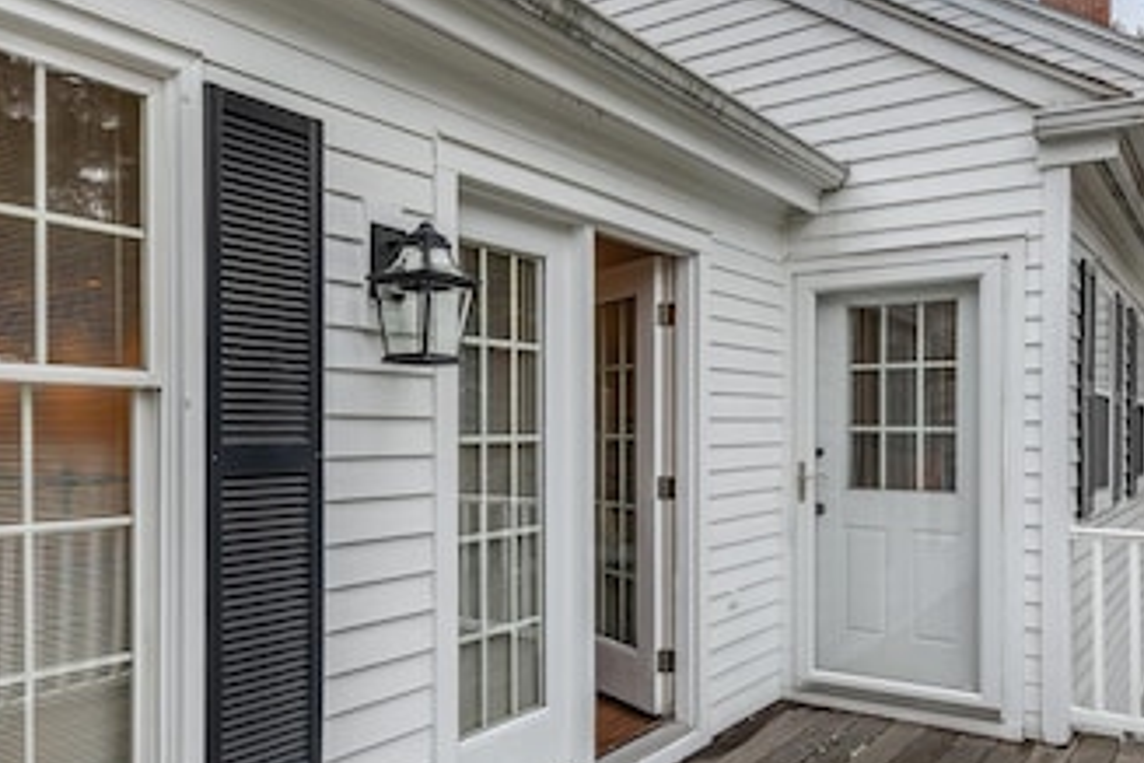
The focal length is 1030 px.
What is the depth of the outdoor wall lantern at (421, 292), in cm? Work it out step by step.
Opposite edges: (422, 220), (422, 366)
Physical size ≈ 37.8 cm
Size in pixels = 366 - 220 = 146 px
Distance = focal length × physical size / size in pixels = 1030 × 37.8 / 146 = 266.7 cm
